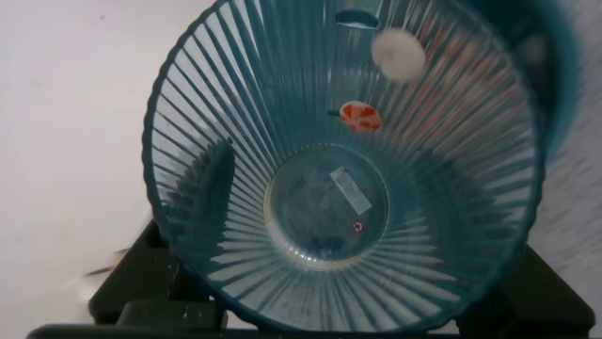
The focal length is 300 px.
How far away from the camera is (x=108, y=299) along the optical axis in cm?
6.4

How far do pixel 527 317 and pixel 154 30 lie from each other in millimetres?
359

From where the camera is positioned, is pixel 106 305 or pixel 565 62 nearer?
pixel 106 305

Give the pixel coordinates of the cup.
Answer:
[324,203]

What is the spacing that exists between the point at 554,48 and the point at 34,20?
371 millimetres

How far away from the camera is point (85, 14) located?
0.904ft

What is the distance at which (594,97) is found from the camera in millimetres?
162

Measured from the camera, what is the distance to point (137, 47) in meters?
0.321

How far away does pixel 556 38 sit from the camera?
11.3 cm

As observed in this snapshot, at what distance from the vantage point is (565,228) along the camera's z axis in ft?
0.590

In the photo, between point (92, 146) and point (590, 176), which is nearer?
point (590, 176)

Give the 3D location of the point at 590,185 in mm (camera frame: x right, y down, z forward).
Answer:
(166, 10, 169)

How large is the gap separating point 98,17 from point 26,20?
54 millimetres

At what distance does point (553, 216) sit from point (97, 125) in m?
0.412

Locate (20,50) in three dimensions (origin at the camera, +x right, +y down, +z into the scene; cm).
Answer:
(-26.0, -11.1, 28.5)

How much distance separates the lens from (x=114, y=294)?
66 mm

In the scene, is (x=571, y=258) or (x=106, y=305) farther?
(x=571, y=258)

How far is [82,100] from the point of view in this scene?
33.2cm
